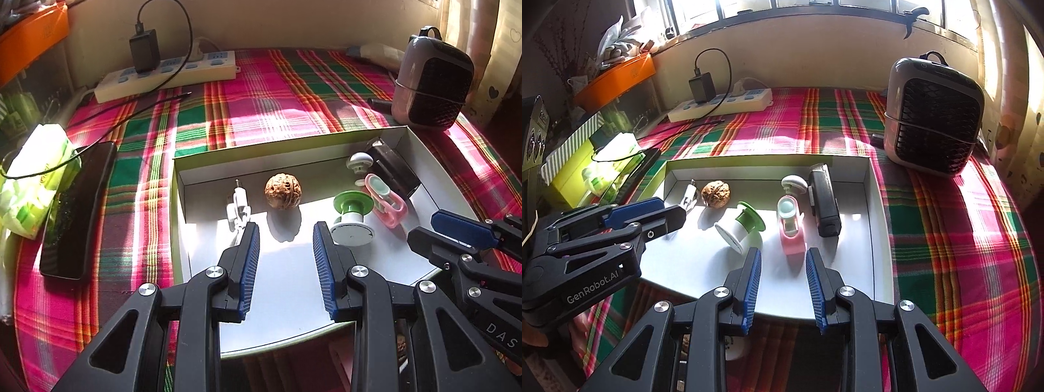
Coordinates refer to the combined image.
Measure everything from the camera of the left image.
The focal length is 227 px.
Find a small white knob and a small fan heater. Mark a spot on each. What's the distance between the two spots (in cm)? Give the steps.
Small white knob: at (360, 163), depth ≈ 20.2 cm
Small fan heater: at (433, 84), depth ≈ 22.9 cm
Offset in the image plane ≈ 15.7 cm
Depth offset = 22.9 - 20.2 = 2.7 cm
Total distance = sqrt(offset in the image plane^2 + depth offset^2) = sqrt(15.7^2 + 2.7^2) = 15.9 cm
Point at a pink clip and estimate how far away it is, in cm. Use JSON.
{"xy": [384, 203], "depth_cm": 17.5}
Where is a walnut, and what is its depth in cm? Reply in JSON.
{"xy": [283, 191], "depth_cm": 17.0}
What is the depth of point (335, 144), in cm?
21.4
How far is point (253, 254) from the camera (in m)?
0.097
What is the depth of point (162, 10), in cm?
31.2
